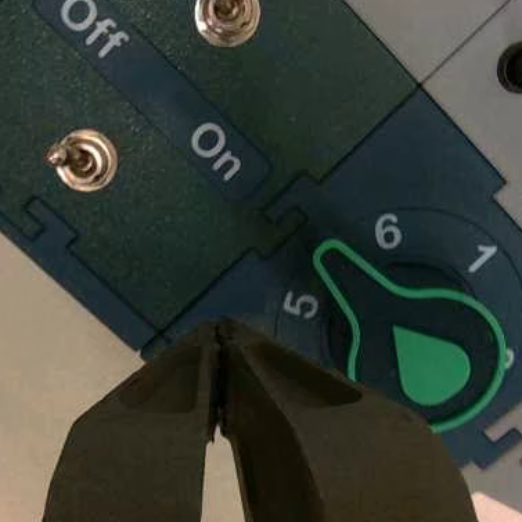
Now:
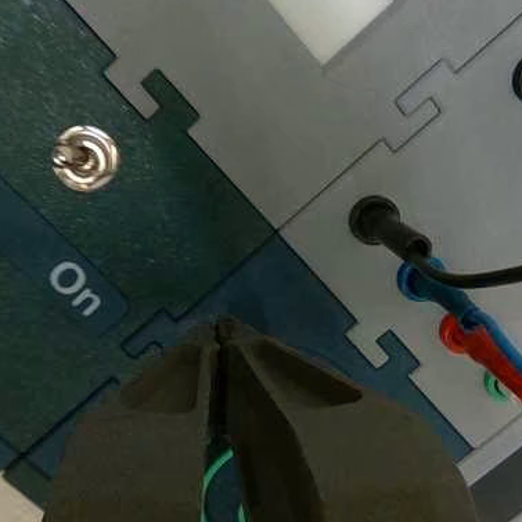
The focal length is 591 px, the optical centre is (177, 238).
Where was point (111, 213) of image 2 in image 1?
[252, 69]
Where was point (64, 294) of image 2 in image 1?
[204, 157]
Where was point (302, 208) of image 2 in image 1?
[447, 57]
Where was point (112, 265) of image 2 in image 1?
[253, 124]
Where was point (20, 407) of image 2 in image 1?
[159, 281]
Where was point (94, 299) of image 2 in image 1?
[235, 162]
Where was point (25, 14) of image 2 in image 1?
out of view
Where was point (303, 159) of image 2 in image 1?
[449, 4]
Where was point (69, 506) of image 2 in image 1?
on the gripper
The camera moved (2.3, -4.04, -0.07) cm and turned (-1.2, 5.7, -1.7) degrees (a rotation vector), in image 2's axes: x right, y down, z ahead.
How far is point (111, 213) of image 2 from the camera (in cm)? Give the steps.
In image 1: (252, 69)
Lens distortion: small
Corrected for the turn = (252, 69) rotated by (1.2, -5.7, 1.7) degrees = (198, 58)
Shift in y = 58 − 213 = -155 px
Pixels from centre = 58 − 238 = -180 px
Depth = (focal length × move down − pixels from centre × move ahead) / shift = (591 × (-4.04) − (-180) × (-0.07)) / (-155) = (-2387.64 − 12.6) / (-155) = -2400.24 / (-155) = 15.5 cm
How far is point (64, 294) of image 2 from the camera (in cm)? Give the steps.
In image 1: (204, 157)
Lens distortion: small
Corrected for the turn = (204, 157) rotated by (1.2, -5.7, 1.7) degrees = (148, 144)
Shift in y = 144 − 294 = -150 px
Pixels from centre = 144 − 238 = -94 px
Depth = (focal length × move down − pixels from centre × move ahead) / shift = (591 × (-4.04) − (-94) × (-0.07)) / (-150) = (-2387.64 − 6.58) / (-150) = -2394.22 / (-150) = 16.0 cm
